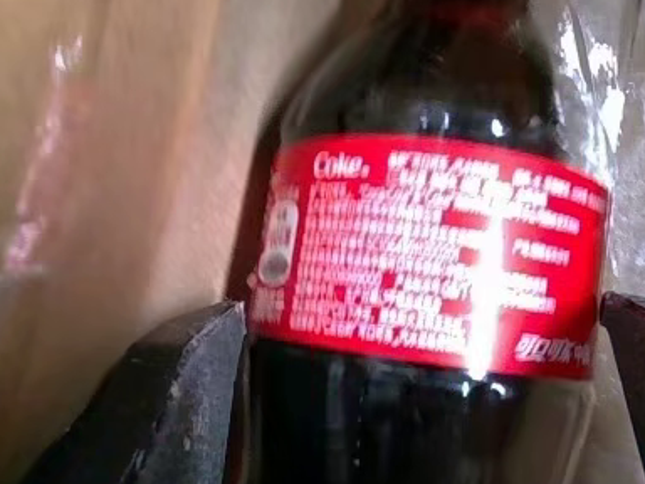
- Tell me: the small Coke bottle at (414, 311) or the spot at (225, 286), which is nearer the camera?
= small Coke bottle at (414, 311)
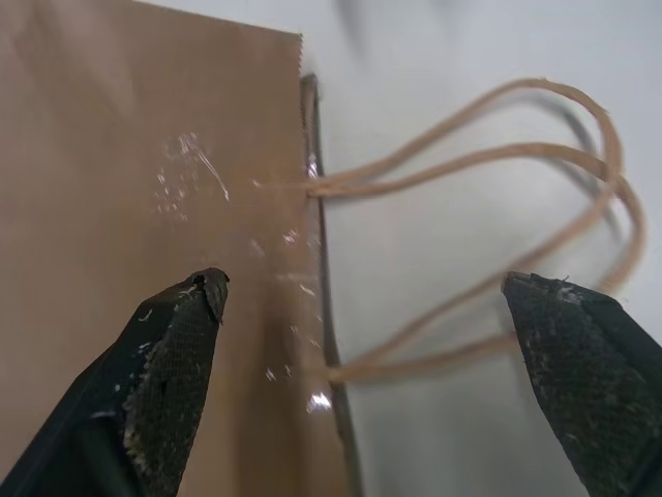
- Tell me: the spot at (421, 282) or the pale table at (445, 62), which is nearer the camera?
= spot at (421, 282)
